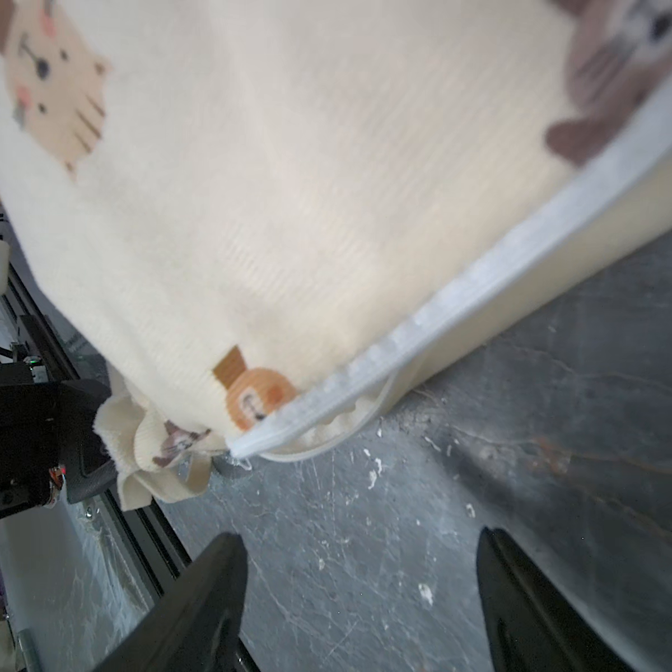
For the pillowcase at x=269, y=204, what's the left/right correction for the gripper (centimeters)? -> For the pillowcase at x=269, y=204: 2.0 cm to the left.
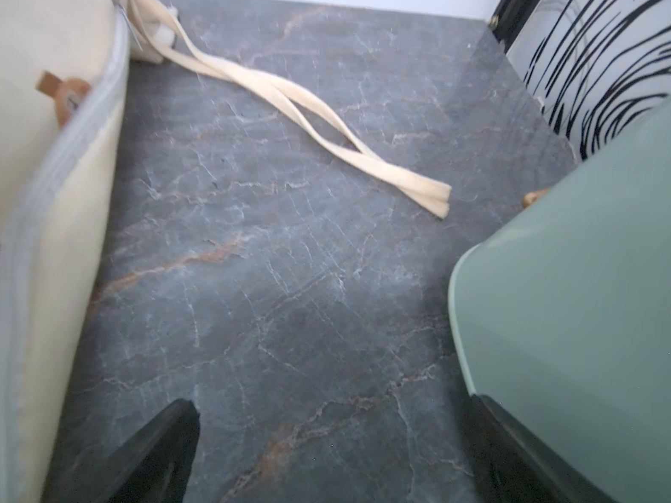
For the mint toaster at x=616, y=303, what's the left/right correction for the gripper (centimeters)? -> For the mint toaster at x=616, y=303: 7.7 cm to the right.
